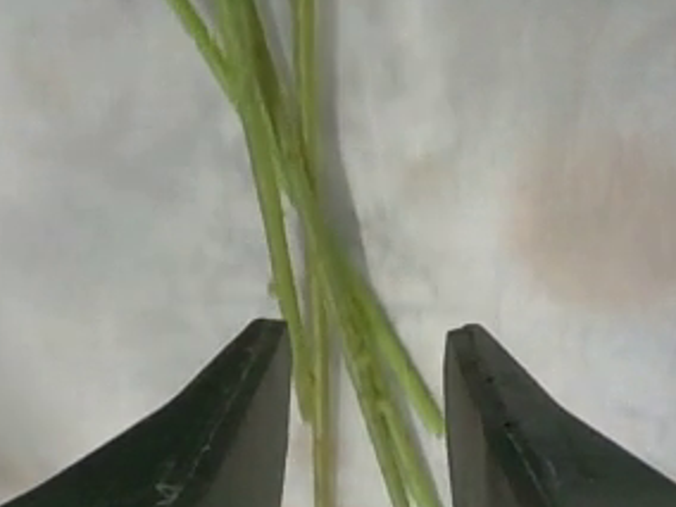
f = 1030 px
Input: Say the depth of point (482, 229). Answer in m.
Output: 0.251
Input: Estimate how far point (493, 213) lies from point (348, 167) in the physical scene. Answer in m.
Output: 0.038
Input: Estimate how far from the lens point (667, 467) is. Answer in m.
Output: 0.266
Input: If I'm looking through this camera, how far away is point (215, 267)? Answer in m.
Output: 0.293
